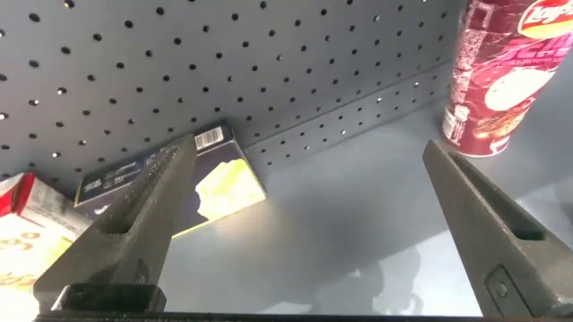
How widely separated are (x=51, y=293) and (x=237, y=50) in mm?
231

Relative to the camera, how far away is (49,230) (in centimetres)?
25.5

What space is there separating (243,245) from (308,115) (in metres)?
0.158

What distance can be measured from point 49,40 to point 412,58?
0.323 meters

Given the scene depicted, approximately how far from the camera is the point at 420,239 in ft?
0.913

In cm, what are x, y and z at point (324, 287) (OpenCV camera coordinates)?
(3.3, 11.2, 26.9)

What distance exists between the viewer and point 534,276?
0.068 m

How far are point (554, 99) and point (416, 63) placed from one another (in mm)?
182

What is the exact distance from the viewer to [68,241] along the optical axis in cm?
27.4

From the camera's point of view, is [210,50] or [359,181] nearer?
[210,50]

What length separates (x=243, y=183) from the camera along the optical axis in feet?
1.040

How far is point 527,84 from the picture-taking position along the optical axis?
0.249 metres

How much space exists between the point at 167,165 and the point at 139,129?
0.669 feet

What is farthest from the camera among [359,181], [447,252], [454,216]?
[359,181]

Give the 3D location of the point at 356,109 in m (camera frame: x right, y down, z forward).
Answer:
(0.080, -0.065, 0.344)

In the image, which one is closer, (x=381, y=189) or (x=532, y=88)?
(x=532, y=88)

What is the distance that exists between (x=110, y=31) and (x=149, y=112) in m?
0.075

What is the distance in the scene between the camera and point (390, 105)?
0.358m

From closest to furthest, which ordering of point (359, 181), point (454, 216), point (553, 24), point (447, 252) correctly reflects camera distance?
point (454, 216) < point (553, 24) < point (447, 252) < point (359, 181)

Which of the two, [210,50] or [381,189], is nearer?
[210,50]

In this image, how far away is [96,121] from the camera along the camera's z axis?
257 millimetres

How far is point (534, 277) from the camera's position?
0.068m

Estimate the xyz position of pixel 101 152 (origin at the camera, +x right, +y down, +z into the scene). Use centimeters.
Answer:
(-17.8, -1.2, 28.0)
